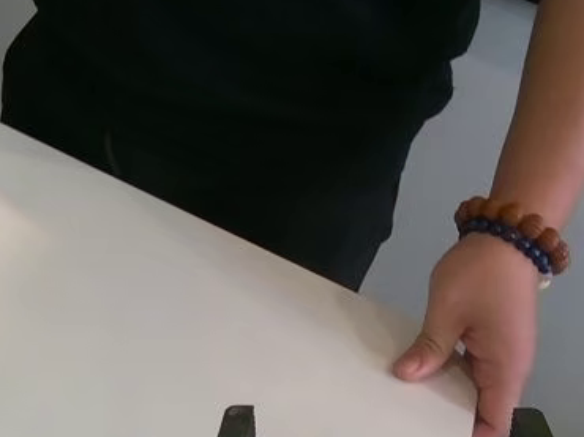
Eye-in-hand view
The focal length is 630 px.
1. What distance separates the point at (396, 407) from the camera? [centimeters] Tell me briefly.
Depth: 34.0 cm.
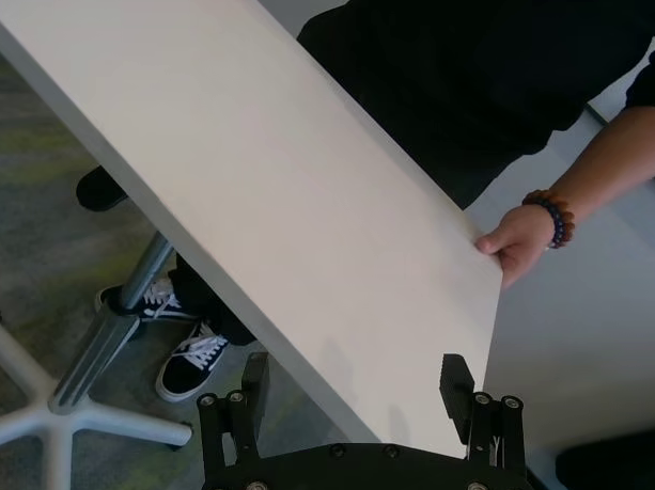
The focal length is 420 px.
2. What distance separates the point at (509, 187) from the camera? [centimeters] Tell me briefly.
Depth: 132.6 cm.
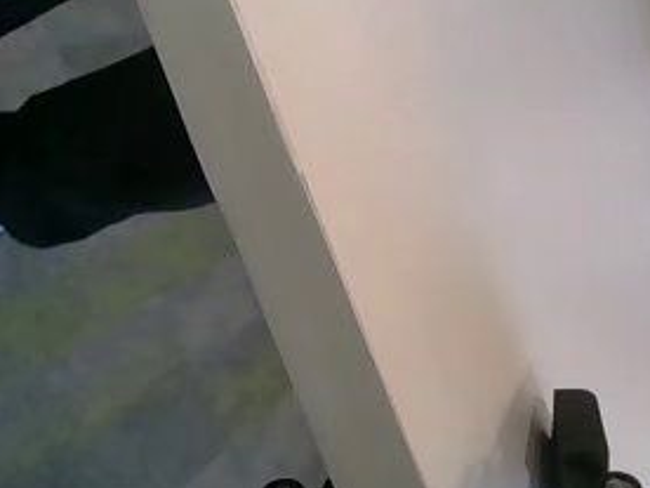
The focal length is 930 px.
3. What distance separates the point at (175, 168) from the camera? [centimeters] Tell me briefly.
Depth: 79.7 cm.
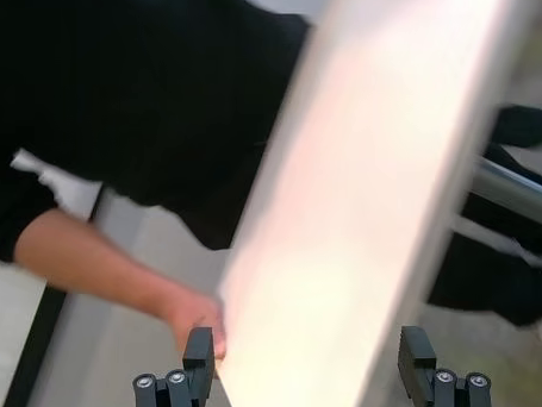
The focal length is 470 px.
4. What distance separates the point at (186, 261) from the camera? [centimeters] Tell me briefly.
Depth: 132.6 cm.
